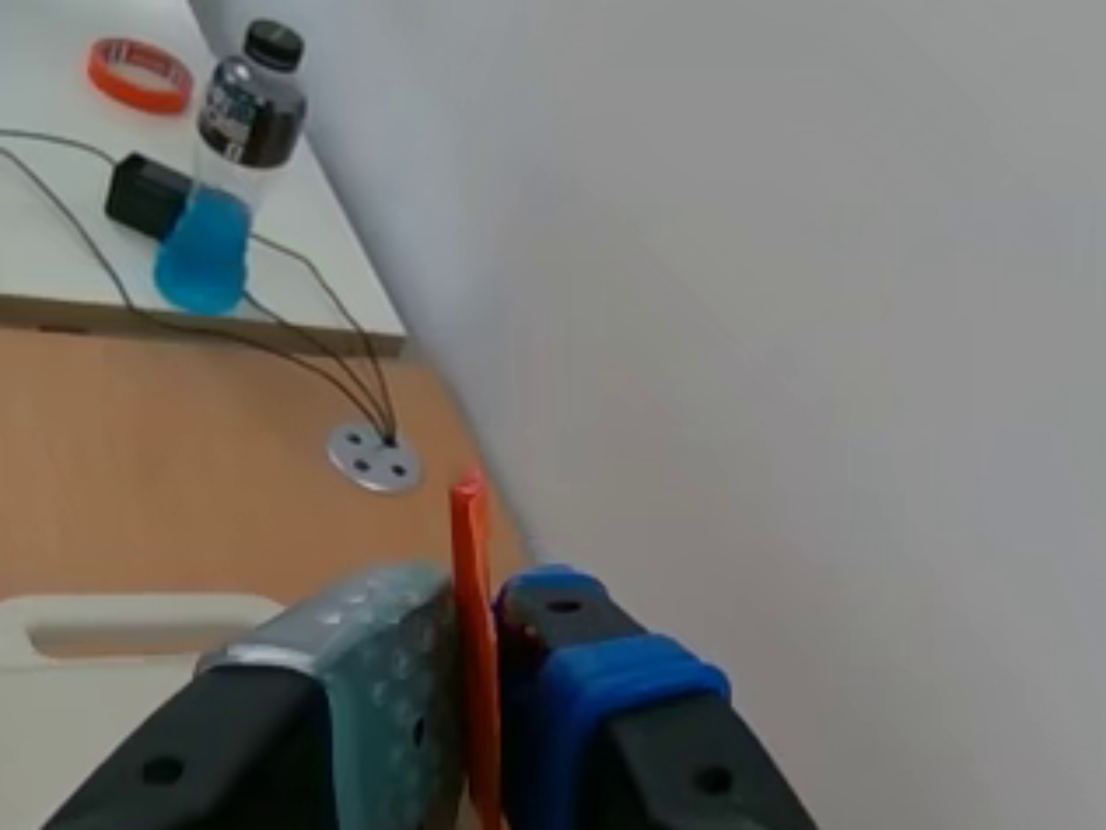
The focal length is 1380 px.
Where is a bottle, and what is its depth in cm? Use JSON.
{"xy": [253, 103], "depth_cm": 93.2}
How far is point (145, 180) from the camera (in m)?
1.062
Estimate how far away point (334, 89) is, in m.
1.263
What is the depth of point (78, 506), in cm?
86.9
